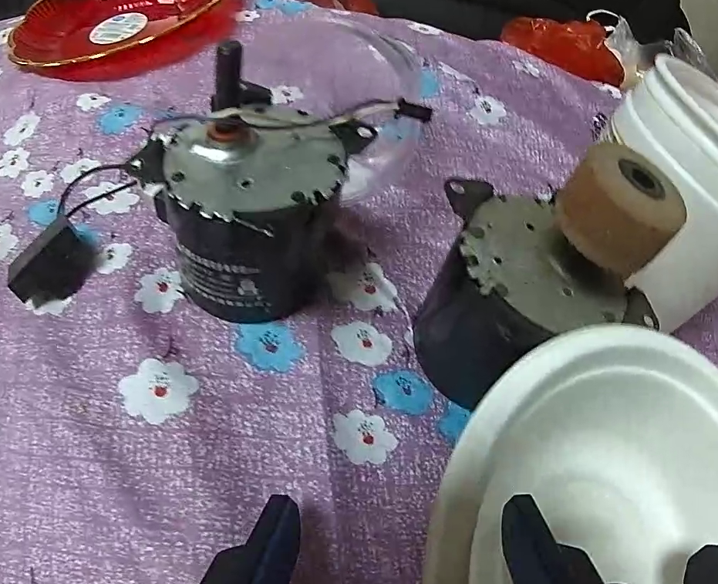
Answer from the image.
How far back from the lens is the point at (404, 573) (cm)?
12.0 centimetres or so.
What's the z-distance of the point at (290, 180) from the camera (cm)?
Estimated at 13.2 centimetres.
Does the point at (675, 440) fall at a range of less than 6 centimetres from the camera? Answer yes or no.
No.
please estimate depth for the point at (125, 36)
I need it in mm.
268 millimetres or so.
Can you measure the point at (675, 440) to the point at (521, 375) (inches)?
Just about 2.8 inches.
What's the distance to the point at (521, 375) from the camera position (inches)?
I'd say 4.0 inches.
